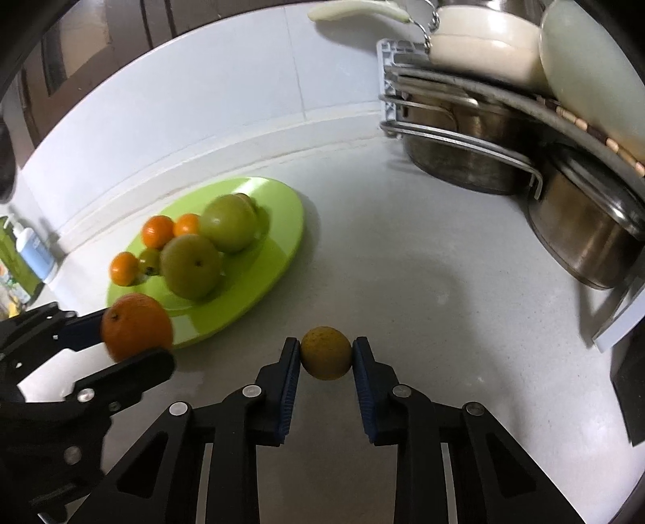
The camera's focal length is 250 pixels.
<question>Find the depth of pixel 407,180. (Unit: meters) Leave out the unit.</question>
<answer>0.263</answer>
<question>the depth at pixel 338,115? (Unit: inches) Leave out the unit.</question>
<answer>13.0</answer>
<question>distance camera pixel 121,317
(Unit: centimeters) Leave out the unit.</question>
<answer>8.6</answer>
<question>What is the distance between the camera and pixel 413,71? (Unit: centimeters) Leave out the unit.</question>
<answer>19.8</answer>
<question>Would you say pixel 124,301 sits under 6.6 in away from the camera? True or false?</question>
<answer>true</answer>
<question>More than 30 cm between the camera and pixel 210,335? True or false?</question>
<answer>false</answer>
